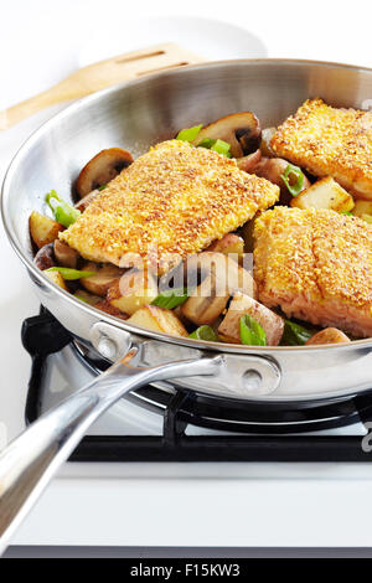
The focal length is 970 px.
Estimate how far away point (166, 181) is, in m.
0.580
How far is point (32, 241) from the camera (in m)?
0.580
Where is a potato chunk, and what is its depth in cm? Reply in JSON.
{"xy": [253, 311], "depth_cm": 50.4}
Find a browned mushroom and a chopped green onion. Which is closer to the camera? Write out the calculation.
Browned mushroom: pixel (234, 133), depth ≈ 64.9 cm
Chopped green onion: pixel (71, 273), depth ≈ 55.0 cm
Depths: 55.0 < 64.9
Closer: chopped green onion
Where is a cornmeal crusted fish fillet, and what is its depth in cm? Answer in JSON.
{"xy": [168, 205], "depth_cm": 56.2}
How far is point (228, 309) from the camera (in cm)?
51.0
